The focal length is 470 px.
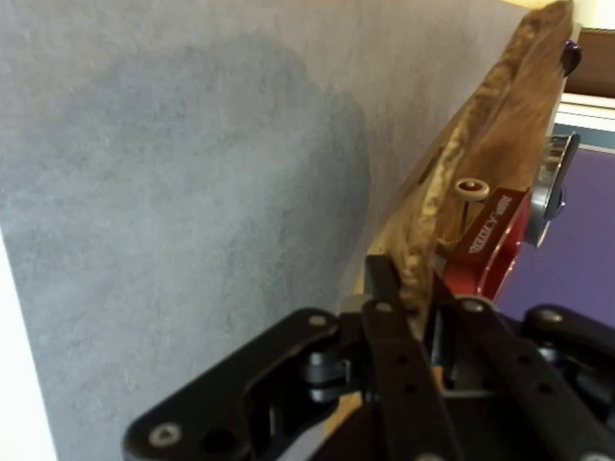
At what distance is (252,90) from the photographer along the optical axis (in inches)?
7.85

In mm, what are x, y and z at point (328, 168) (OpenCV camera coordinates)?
(12, -36, 271)

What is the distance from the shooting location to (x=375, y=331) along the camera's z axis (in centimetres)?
11.3

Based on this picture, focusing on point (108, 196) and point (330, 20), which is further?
point (330, 20)

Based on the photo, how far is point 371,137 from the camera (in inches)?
12.05

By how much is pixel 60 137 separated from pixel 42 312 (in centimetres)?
5.4

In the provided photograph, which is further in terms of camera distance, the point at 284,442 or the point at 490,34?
the point at 490,34

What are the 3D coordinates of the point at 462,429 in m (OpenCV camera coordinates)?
(0.029, 0.037, 0.086)

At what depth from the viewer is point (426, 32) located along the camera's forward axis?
336mm

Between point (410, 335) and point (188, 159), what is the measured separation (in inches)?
4.40

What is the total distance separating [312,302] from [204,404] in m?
0.211

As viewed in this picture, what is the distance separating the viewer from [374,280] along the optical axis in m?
0.147

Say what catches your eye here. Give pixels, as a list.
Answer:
- red square box (481, 250)

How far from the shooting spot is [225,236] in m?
0.211

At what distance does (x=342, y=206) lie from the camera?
298mm

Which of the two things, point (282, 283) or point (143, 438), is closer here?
point (143, 438)

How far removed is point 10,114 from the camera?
12.4cm
